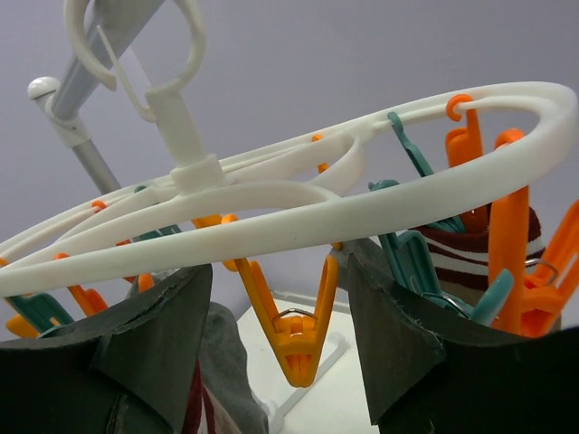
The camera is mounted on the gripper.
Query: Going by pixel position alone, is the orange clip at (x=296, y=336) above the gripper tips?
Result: No.
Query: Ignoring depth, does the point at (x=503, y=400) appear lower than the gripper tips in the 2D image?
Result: Yes.
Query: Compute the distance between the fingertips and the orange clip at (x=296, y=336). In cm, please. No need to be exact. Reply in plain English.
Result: 3 centimetres, roughly.
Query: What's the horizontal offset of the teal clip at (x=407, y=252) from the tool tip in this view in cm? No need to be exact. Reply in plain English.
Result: Roughly 5 centimetres right for the teal clip at (x=407, y=252).
